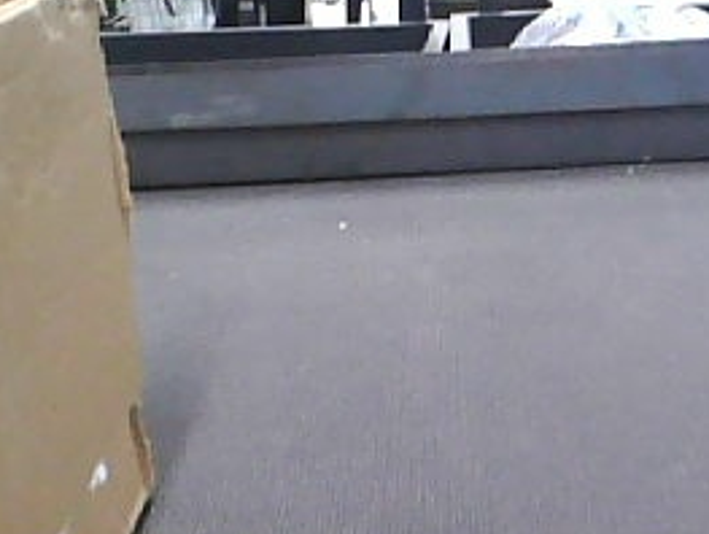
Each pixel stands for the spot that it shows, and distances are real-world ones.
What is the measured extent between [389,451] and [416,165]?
0.454m

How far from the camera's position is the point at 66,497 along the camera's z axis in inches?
16.43

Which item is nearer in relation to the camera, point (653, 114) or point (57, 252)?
point (57, 252)

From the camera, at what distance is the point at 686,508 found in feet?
1.531

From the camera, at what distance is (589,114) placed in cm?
94.9

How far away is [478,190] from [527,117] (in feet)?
0.250

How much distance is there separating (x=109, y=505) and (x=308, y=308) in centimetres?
26.1

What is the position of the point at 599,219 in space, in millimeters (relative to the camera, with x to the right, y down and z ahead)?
(153, -30, 825)

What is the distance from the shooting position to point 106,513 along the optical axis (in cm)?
46.2

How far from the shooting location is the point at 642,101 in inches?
37.12

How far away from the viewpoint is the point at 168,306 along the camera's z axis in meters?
0.740

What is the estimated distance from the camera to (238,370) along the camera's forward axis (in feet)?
2.100

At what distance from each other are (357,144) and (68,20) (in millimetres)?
544

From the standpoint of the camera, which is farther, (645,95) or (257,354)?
(645,95)

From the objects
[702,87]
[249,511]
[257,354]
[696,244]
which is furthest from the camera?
[702,87]

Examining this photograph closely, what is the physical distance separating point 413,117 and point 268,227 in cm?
15.1

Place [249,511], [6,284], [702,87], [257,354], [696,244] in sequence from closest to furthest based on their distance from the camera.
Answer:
1. [6,284]
2. [249,511]
3. [257,354]
4. [696,244]
5. [702,87]

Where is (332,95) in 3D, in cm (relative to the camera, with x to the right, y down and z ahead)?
(-1.5, -12.1, 95.4)

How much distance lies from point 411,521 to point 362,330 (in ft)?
0.668

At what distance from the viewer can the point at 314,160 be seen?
0.970 m

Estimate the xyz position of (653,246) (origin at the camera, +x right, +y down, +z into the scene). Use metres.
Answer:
(0.174, -0.012, 0.763)

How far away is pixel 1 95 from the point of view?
1.216 ft

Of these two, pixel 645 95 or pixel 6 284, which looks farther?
pixel 645 95
